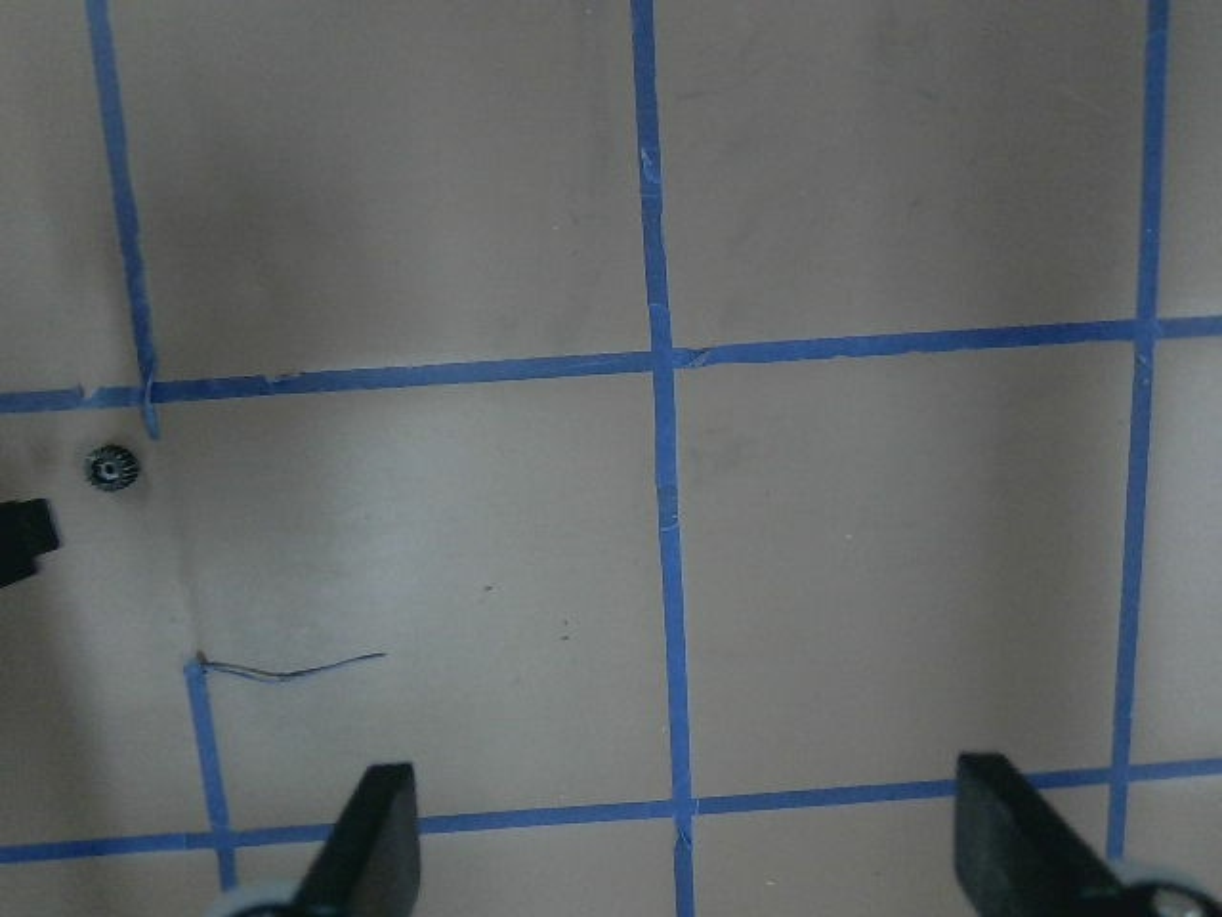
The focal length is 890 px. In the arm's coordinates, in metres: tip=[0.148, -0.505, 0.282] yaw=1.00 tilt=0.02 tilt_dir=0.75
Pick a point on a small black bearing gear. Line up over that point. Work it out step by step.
Small black bearing gear: at (111, 469)
Where the gripper would land: (626, 507)
Offset right in the image ≈ -0.250 m
Offset up in the image ≈ 0.027 m
Image right, in the arm's axes = (cos(yaw), sin(yaw)) = (cos(1.00), sin(1.00)) = (0.540, 0.841)
Image up, in the arm's axes = (-sin(yaw), cos(yaw)) = (-0.841, 0.540)
Move = offset right × image right + offset up × image up = -0.250 × (0.540, 0.841) + 0.027 × (-0.841, 0.540) = (-0.158, -0.196) m
Target = tip + move = (0.148, -0.505) + (-0.158, -0.196) = (-0.010, -0.701) m
Distance to move = √((-0.158)² + (-0.196)²) = 0.252 m
Already lined up (within 0.02 m)? 0.252 ≥ 0.02, so no
